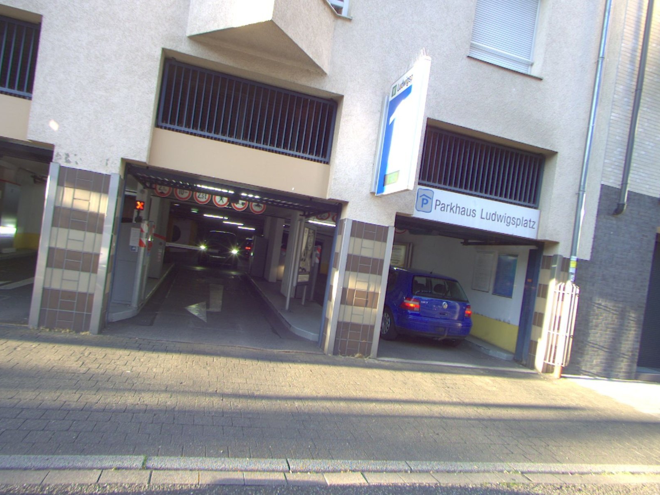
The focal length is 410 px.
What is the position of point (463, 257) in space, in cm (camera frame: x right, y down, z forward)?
(331, 25, 1035)

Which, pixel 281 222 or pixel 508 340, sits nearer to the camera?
pixel 508 340

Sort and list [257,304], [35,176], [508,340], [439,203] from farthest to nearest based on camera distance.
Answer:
[35,176] > [257,304] > [508,340] > [439,203]

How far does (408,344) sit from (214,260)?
12.5 m

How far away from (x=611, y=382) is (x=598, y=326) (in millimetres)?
962

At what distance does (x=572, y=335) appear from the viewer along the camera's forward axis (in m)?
7.24

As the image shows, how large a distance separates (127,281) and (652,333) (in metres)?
10.6

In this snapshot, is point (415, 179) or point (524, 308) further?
point (524, 308)

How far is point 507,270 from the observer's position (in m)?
8.84

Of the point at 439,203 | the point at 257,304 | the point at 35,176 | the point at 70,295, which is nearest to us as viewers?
the point at 70,295

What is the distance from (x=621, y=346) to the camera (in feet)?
25.9

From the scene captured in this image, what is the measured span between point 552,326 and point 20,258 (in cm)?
1326

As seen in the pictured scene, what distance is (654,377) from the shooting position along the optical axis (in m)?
8.15

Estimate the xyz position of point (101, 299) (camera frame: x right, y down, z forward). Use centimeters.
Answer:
(-298, 65, 514)

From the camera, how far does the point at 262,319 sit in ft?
27.0

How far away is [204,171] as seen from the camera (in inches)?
223

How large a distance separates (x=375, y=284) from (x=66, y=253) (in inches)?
169

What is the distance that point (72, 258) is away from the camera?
5039 mm

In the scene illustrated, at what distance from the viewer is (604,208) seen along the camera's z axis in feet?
25.3

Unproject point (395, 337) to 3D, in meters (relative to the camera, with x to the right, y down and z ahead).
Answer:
(1.24, 1.65, 7.83)

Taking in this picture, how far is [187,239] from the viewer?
105 feet

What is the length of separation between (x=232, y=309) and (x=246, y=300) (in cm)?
140

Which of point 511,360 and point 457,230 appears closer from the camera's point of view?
point 457,230
